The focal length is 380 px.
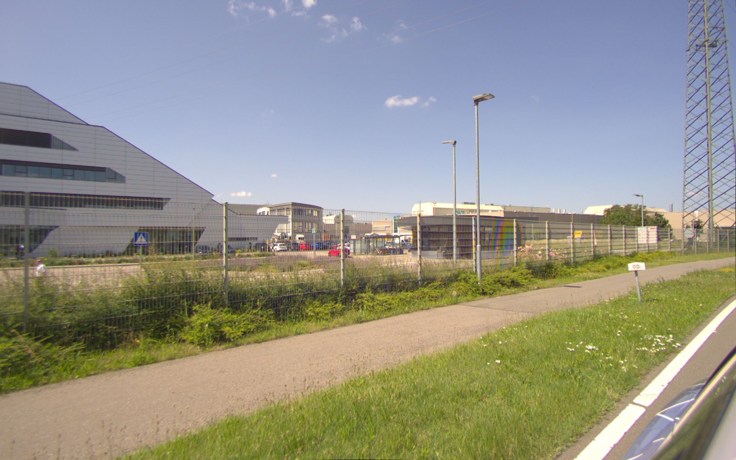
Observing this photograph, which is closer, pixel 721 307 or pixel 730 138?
pixel 721 307

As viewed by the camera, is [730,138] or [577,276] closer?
[577,276]

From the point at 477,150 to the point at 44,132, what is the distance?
64827 millimetres

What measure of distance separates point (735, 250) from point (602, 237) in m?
20.3

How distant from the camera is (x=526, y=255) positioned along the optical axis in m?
13.7

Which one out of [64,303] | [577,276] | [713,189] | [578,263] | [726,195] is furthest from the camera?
[713,189]

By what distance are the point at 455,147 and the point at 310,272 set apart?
9.06 metres

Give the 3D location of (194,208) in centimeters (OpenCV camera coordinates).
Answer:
(-2823, -279, 6369)

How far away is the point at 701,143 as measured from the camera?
45183mm

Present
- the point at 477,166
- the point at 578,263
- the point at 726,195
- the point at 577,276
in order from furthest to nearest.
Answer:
the point at 726,195 > the point at 578,263 > the point at 577,276 > the point at 477,166

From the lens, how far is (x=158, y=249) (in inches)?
234

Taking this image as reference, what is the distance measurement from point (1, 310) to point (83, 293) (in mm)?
1292

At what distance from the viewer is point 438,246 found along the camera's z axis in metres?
10.2

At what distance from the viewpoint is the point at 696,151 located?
4672cm

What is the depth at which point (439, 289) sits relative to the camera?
9.23 metres

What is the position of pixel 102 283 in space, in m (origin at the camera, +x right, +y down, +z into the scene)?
(-3.94, 0.84, 5.77)

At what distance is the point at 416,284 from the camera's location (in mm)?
9605

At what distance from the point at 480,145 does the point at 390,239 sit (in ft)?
12.5

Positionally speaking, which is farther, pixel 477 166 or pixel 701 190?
pixel 701 190

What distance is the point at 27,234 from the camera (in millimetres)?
4698

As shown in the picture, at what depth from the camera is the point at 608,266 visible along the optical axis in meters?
17.0

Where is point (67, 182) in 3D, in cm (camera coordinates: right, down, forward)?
(-4225, -589, 5435)

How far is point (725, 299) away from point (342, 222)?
8.42m
